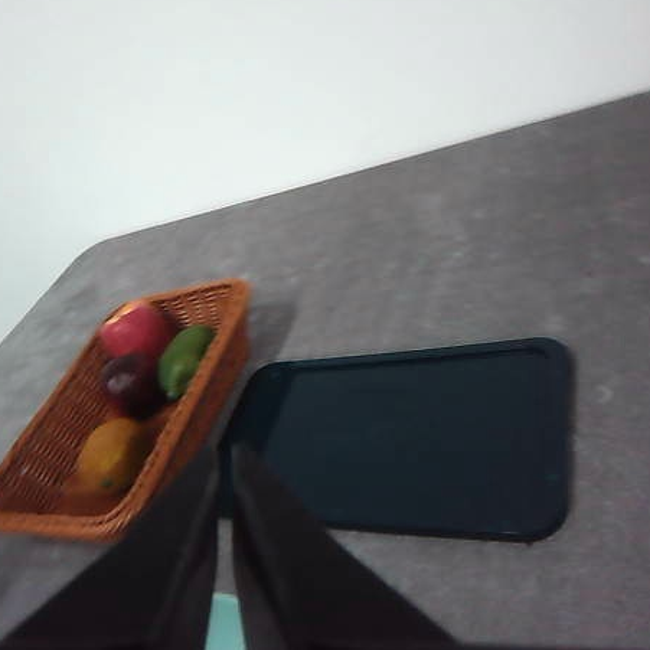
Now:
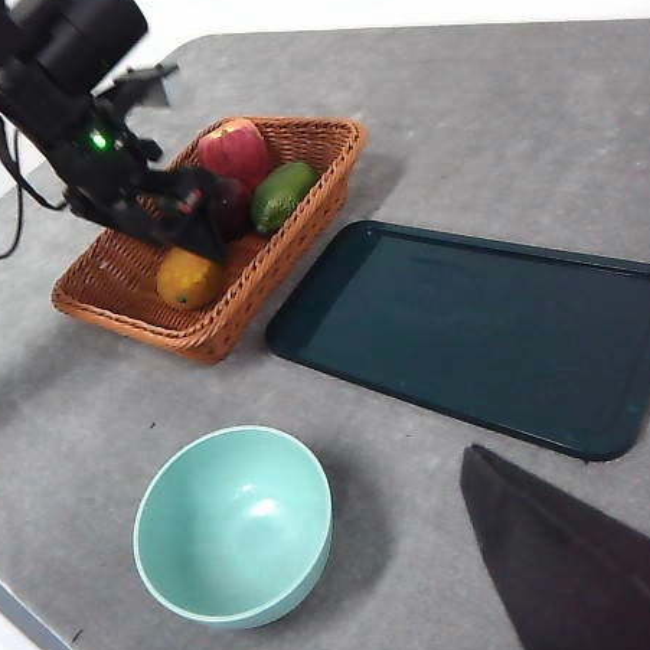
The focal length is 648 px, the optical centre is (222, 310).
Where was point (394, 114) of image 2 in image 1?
[276, 266]
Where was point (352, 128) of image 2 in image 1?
[236, 285]
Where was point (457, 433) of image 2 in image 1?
[400, 549]
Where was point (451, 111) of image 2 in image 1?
[324, 252]
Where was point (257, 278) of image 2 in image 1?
[174, 442]
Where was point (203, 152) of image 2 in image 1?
[103, 338]
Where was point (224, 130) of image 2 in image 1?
[120, 314]
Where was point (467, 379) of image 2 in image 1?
[397, 490]
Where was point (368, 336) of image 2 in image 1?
[296, 473]
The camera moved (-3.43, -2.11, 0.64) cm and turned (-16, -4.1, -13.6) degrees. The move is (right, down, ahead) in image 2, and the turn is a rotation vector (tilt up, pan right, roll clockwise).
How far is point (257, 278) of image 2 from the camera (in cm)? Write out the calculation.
In image 1: (174, 442)
Lens distortion: small
With the camera's turn undone = (174, 442) rotated by (16, 4.1, 13.6) degrees = (213, 251)
Shift in x = 213 − 257 = -44 px
Pixels from centre = 213 − 222 = -9 px
Depth = (focal length × move right − pixels from centre × move ahead) / shift = (648 × (-3.43) − (-9) × 0.64) / (-44) = (-2222.64 − (-5.76)) / (-44) = -2216.88 / (-44) = 50.4 cm
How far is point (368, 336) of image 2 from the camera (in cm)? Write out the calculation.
In image 1: (296, 473)
Lens distortion: small
With the camera's turn undone = (296, 473) rotated by (16, 4.1, 13.6) degrees = (322, 309)
Shift in x = 322 − 368 = -46 px
Pixels from centre = 322 − 222 = 100 px
Depth = (focal length × move right − pixels from centre × move ahead) / shift = (648 × (-3.43) − 100 × 0.64) / (-46) = (-2222.64 − 64) / (-46) = -2286.64 / (-46) = 49.7 cm
